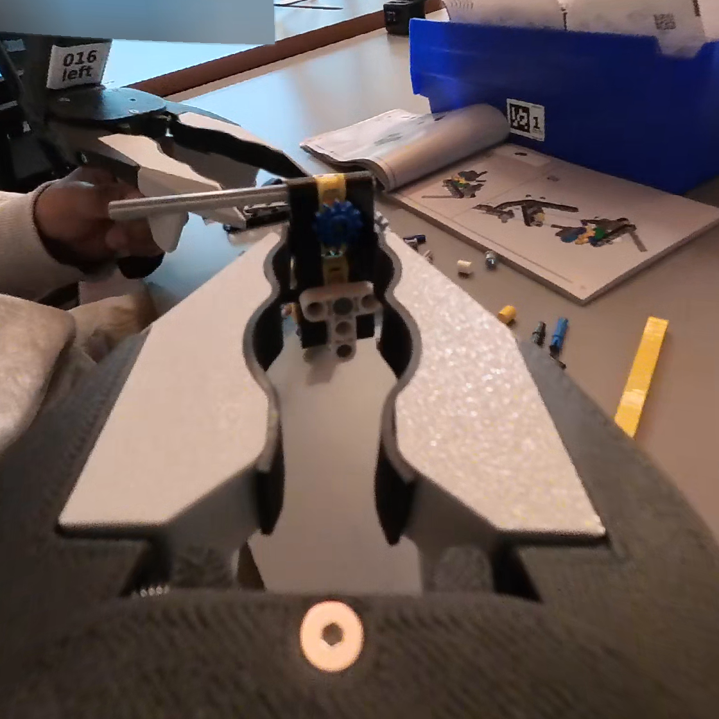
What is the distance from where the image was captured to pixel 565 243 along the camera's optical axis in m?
0.320

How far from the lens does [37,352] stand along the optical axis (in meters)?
0.259

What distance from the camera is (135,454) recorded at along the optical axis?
0.241 feet

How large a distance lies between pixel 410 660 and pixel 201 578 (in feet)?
0.078

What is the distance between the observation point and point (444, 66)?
44.5cm

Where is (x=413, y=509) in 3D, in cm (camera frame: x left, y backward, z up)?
(-0.7, -7.7, -2.0)

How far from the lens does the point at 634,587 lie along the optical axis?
6.4 cm

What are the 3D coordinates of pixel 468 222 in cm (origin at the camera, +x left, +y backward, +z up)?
(-7.5, -35.3, 9.9)

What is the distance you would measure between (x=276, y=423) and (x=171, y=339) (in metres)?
0.028

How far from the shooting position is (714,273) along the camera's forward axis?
0.284 metres

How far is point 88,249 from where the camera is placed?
0.343 m

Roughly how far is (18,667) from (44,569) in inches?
0.48

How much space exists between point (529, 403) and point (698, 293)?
247 millimetres

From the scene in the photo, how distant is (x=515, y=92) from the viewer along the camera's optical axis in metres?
0.393

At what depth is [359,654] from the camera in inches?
2.17

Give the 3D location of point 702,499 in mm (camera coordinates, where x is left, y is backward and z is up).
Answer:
(-123, -203, -47)

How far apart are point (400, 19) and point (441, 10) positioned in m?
0.181
